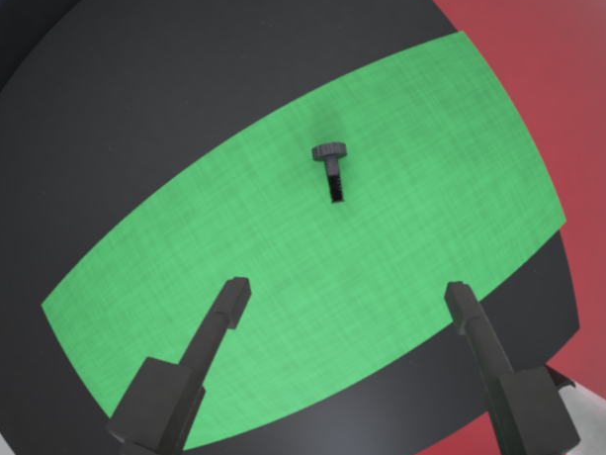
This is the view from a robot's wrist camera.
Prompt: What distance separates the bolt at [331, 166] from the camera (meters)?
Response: 0.217

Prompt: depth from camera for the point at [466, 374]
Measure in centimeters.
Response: 23.6

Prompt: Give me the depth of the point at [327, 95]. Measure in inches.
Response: 9.3

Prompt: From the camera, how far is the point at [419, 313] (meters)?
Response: 0.236

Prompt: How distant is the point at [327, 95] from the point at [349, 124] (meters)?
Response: 0.035

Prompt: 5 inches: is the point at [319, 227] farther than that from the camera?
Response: Yes

